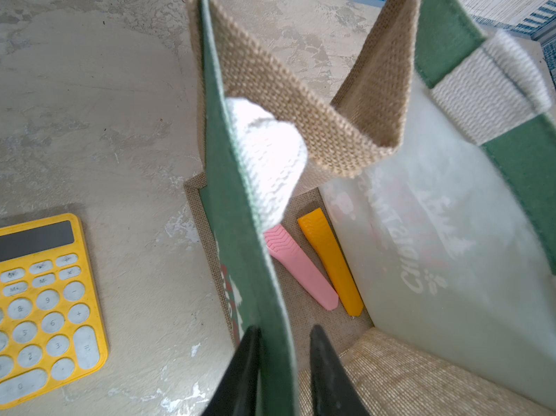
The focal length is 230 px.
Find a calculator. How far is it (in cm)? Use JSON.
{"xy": [28, 285], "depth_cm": 20.5}
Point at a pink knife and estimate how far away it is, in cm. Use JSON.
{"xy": [287, 251], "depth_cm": 28.4}
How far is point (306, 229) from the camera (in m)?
0.305
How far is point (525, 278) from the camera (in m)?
0.126
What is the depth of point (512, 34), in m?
0.617
